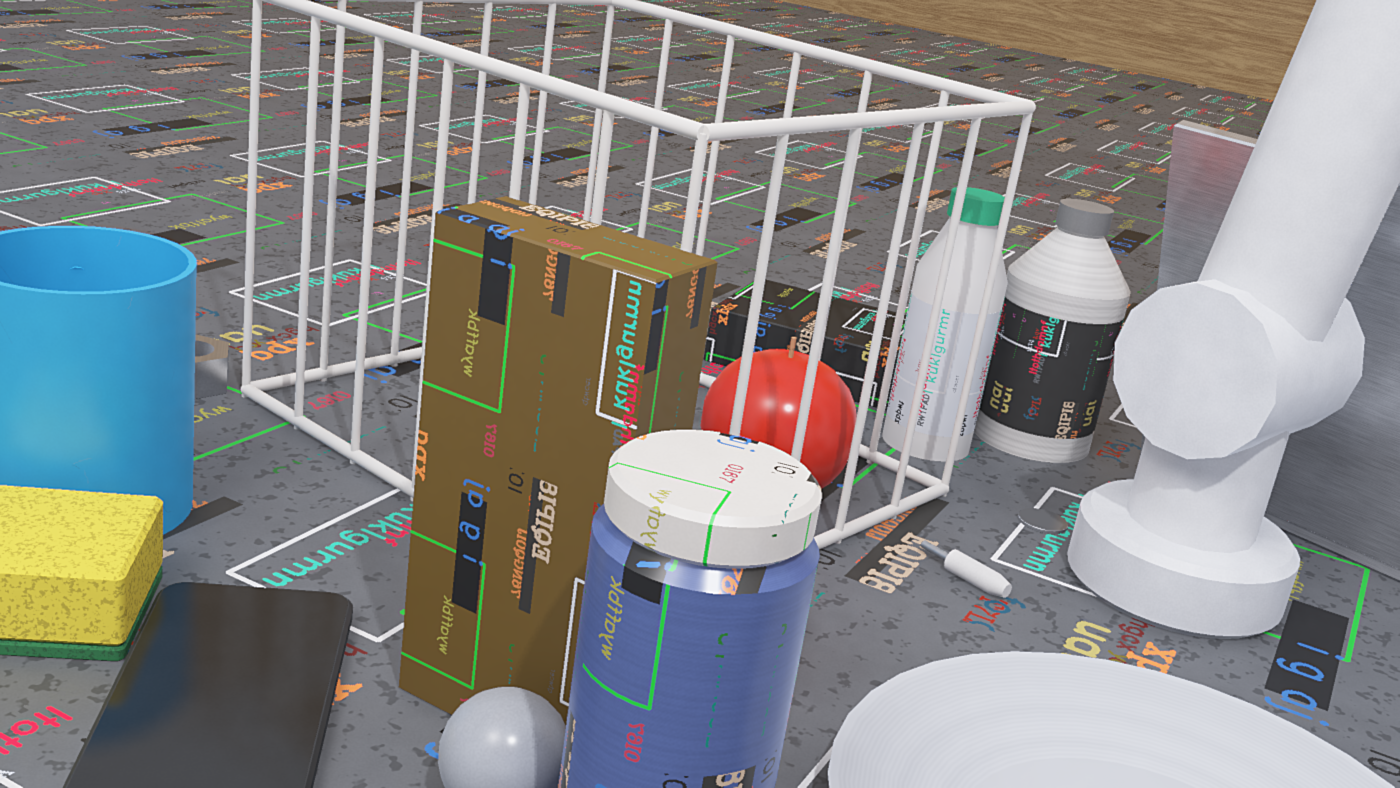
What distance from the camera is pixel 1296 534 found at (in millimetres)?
775

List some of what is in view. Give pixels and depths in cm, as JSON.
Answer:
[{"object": "coin", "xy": [1042, 521], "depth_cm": 74.4}, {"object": "bottle", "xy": [948, 332], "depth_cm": 77.8}]

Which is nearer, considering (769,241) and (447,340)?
(447,340)

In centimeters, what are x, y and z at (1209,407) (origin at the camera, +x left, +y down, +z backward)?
(-22.1, 0.6, -62.5)

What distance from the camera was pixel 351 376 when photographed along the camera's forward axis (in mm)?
799

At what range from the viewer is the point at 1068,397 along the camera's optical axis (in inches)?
32.00

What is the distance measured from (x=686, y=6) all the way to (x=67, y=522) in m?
2.31

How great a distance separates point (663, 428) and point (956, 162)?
1247mm

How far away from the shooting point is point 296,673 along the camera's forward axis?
0.51 m

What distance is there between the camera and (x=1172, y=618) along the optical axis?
0.65 meters

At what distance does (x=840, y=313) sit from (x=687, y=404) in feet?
1.51

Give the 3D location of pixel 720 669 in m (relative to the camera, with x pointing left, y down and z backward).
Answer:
(-0.005, 0.072, -0.378)

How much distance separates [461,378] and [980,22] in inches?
101.03

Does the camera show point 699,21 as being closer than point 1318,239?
No

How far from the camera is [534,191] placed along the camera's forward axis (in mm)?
857

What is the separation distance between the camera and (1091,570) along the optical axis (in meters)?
0.68

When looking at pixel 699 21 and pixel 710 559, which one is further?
pixel 699 21

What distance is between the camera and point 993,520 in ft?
2.43
